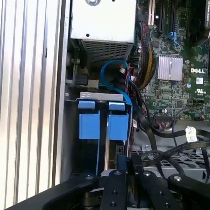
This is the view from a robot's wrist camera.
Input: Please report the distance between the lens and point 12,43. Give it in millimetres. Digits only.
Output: 337
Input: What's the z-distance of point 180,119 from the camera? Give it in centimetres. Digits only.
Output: 31.8
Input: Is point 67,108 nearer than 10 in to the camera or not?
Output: yes
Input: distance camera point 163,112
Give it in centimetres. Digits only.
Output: 31.7
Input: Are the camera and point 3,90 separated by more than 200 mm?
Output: yes
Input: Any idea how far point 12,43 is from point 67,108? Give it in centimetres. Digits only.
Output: 23.4
